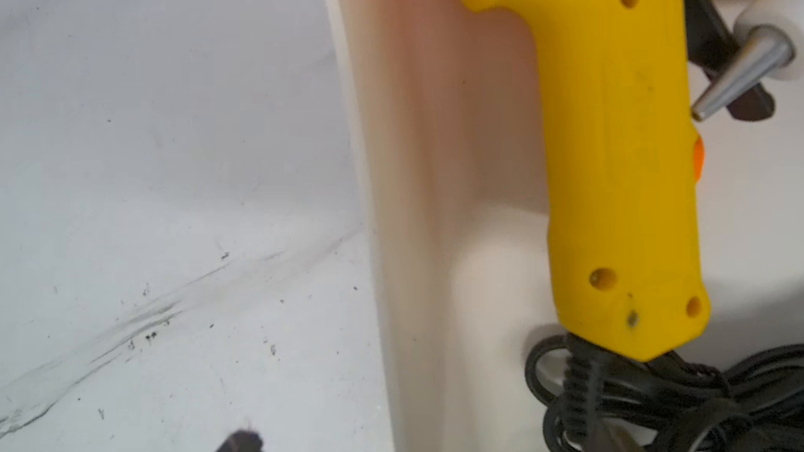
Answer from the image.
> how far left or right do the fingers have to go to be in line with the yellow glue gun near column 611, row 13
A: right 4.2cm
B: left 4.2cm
A
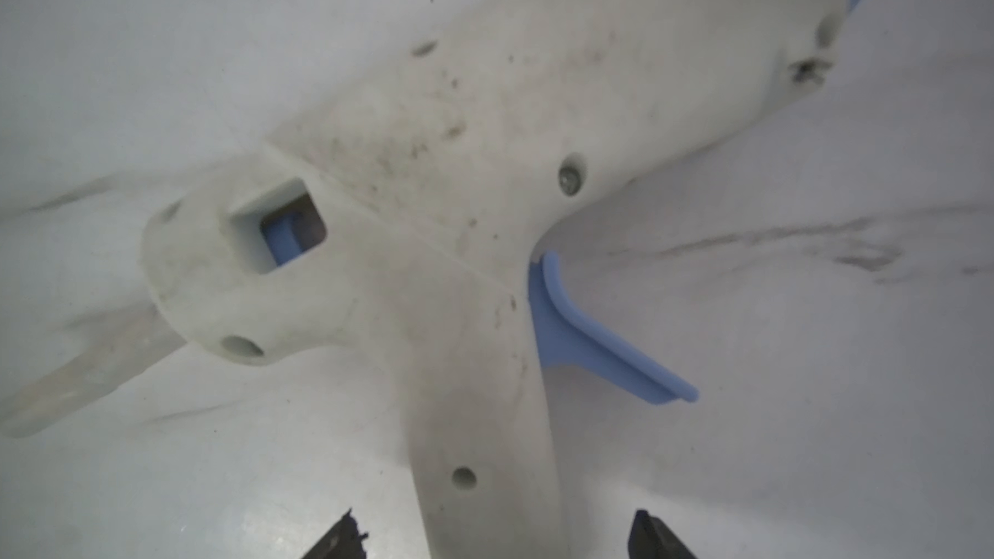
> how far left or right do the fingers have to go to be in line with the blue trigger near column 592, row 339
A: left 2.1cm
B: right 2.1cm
B
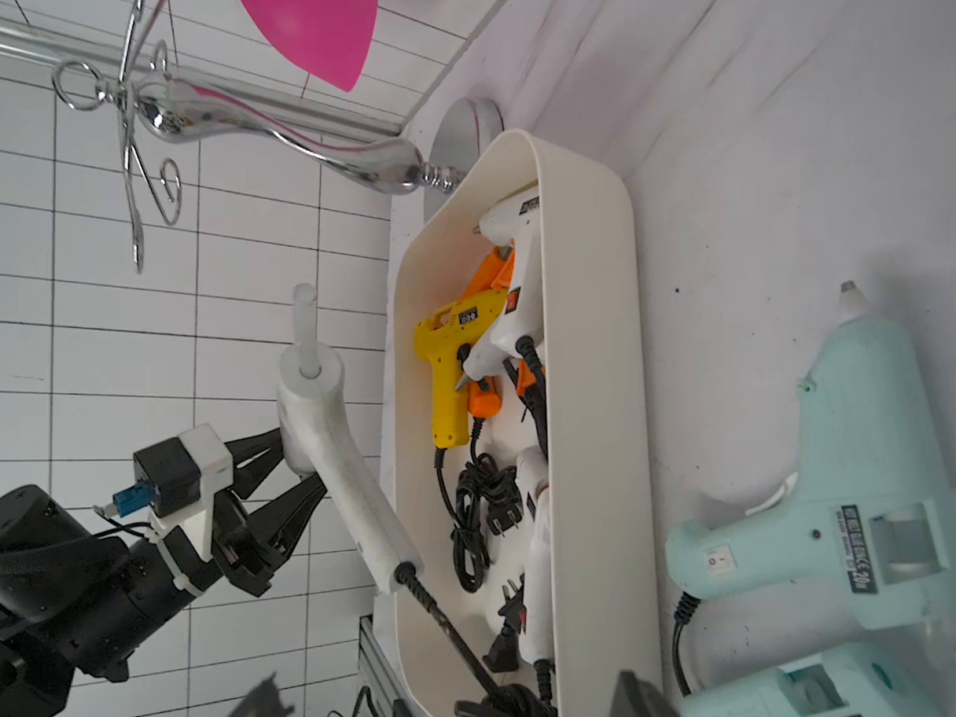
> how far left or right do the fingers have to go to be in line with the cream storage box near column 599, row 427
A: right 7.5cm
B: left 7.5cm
A
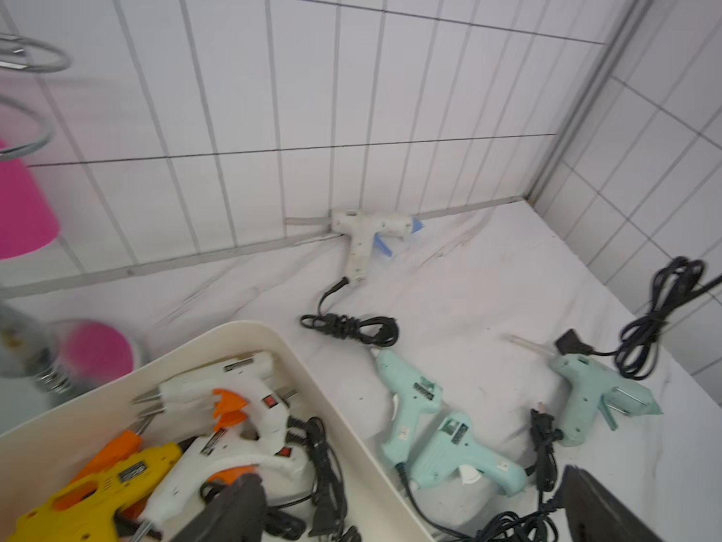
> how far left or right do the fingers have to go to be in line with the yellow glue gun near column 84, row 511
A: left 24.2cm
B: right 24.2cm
A
